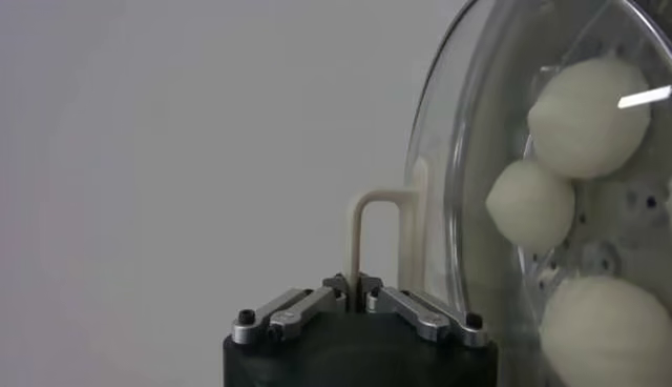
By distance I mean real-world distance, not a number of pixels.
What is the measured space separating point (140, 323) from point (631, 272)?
0.616 metres

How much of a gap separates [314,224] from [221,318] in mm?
210

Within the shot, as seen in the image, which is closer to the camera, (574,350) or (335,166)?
(574,350)

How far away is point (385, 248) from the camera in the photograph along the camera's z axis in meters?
0.539

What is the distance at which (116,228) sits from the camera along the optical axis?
52.9 cm

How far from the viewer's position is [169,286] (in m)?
0.541

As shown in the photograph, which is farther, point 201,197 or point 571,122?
point 201,197

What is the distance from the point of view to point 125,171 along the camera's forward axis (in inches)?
20.43

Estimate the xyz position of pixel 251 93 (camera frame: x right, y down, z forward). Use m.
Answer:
(-0.130, -0.153, 0.518)

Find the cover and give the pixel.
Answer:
(441, 227)

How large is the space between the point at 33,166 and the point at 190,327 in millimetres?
344

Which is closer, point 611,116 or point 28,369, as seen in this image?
point 611,116

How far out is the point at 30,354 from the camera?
54.3 cm

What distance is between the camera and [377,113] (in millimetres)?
526

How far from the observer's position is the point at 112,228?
0.529 metres

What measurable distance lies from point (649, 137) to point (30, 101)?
2.363 feet

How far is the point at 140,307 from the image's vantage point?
541mm

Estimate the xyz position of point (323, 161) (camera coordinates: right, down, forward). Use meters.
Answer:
(-0.021, -0.052, 0.536)
